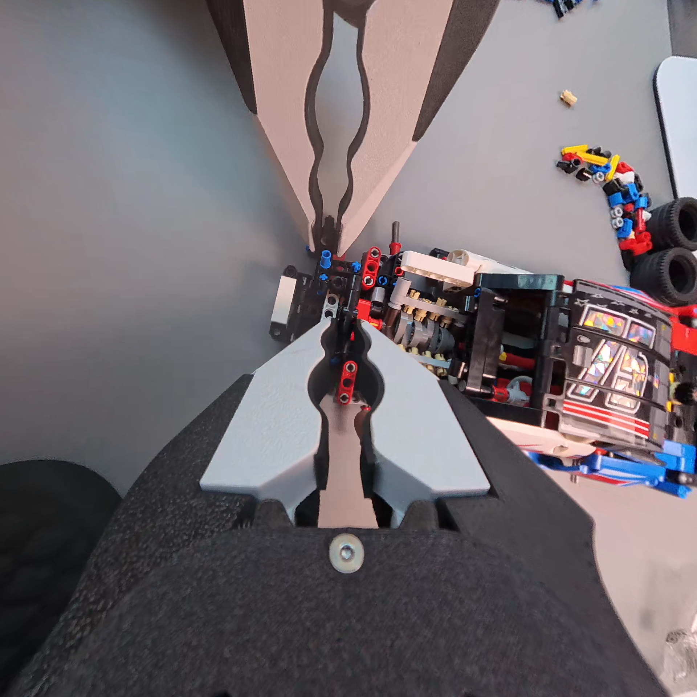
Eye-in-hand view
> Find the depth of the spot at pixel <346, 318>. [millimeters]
148
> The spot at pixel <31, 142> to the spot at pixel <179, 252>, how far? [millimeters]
86
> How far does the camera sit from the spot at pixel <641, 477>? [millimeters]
159
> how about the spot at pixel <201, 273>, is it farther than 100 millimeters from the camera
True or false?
true
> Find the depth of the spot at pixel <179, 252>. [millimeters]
162
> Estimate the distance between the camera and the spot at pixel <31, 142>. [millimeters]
149
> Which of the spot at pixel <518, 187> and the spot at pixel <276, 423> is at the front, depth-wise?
spot at pixel <276, 423>
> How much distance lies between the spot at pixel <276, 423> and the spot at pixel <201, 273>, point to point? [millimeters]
123
